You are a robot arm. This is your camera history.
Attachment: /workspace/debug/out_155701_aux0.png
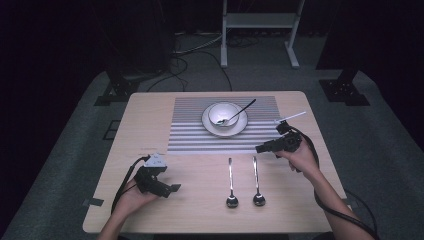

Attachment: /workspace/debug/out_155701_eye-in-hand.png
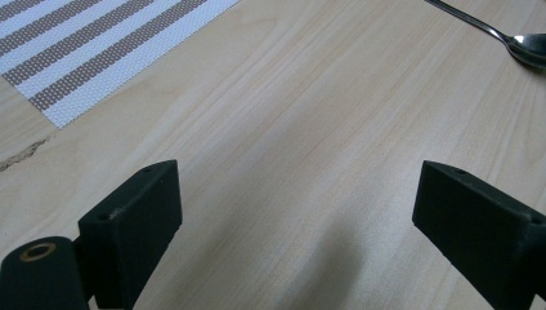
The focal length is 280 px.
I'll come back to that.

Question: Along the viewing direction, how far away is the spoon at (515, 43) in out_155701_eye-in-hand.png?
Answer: approximately 18 cm

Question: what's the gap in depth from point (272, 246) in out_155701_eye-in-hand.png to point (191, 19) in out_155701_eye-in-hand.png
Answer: approximately 5 cm

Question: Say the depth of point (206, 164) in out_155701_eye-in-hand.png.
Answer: approximately 13 cm

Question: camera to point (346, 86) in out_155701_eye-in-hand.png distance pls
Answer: approximately 16 cm

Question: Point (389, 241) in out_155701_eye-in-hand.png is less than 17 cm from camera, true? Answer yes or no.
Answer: yes

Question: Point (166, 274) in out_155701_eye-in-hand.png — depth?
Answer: approximately 11 cm

